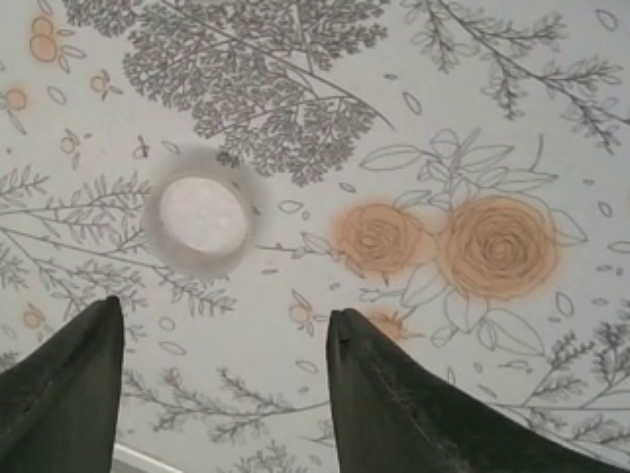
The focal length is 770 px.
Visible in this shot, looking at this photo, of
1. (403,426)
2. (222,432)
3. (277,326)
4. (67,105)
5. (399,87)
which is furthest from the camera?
(222,432)

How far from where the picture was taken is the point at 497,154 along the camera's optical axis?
264mm

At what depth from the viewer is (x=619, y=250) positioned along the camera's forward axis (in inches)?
10.62

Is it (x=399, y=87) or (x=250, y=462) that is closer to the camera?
(x=399, y=87)

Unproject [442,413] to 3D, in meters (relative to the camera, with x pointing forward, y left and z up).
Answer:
(0.094, -0.015, -0.021)

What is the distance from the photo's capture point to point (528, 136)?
0.260 metres

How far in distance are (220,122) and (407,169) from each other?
6.8cm

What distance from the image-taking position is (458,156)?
0.266 metres

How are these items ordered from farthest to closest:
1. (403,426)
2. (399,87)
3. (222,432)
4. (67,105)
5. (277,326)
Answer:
(222,432), (277,326), (67,105), (399,87), (403,426)

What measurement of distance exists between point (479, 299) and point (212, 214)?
0.334 ft

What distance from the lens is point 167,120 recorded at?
0.915 feet

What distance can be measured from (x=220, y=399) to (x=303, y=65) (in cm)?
14.4

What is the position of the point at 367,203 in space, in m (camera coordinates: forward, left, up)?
(0.278, -0.018, 0.012)

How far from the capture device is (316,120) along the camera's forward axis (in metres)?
0.270

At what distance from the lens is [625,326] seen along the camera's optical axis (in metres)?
0.280

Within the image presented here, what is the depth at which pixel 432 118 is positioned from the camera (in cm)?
26.3

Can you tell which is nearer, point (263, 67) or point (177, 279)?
point (263, 67)

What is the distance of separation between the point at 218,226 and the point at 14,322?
0.110 meters

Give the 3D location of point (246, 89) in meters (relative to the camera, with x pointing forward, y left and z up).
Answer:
(0.270, 0.024, 0.052)

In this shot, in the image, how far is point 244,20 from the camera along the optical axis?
0.855 feet

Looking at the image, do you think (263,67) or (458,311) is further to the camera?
(458,311)

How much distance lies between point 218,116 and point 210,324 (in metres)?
0.086
